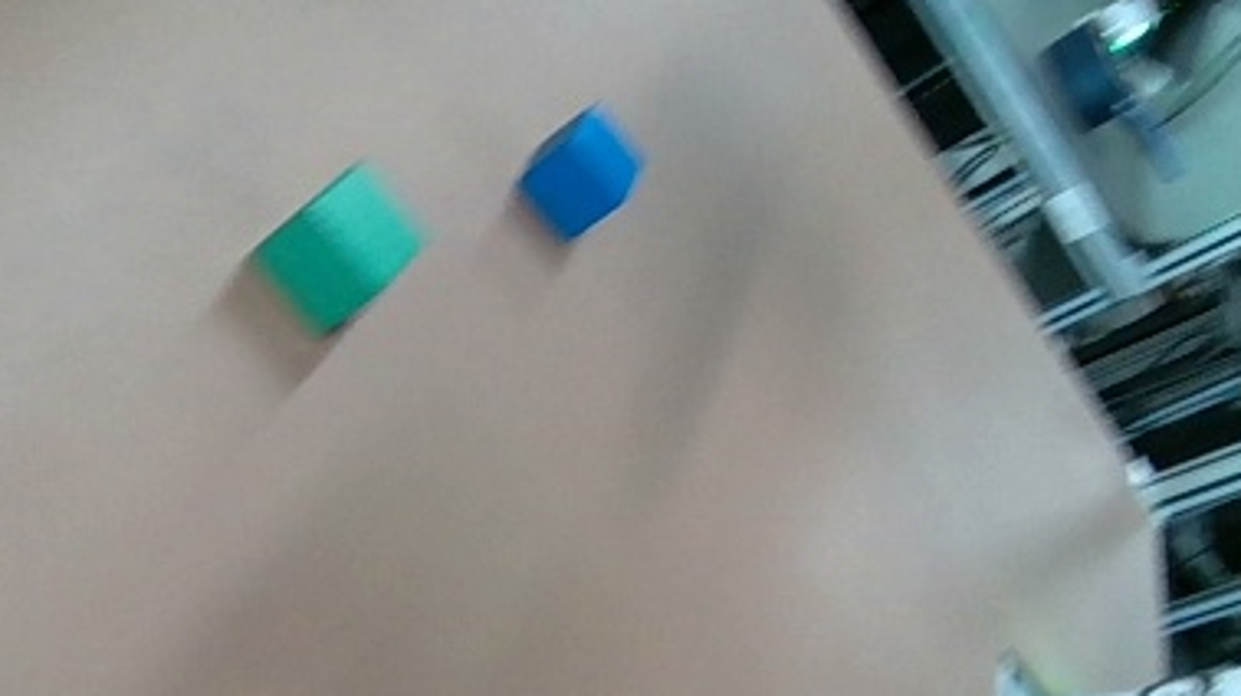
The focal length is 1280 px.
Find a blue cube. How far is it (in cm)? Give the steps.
Pixel: (576, 182)
Endpoints: (540, 215), (622, 134)
Apparent size = sqrt((622 - 540)^2 + (215 - 134)^2) = 115 px
Physical size ≈ 6.7 cm
Distance from the camera = focal length * physical size / apparent size = 1280 * 6.7 / 115 = 74.6 cm
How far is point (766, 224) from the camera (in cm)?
101.7
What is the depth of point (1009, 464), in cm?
121.7
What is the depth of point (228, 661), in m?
0.492
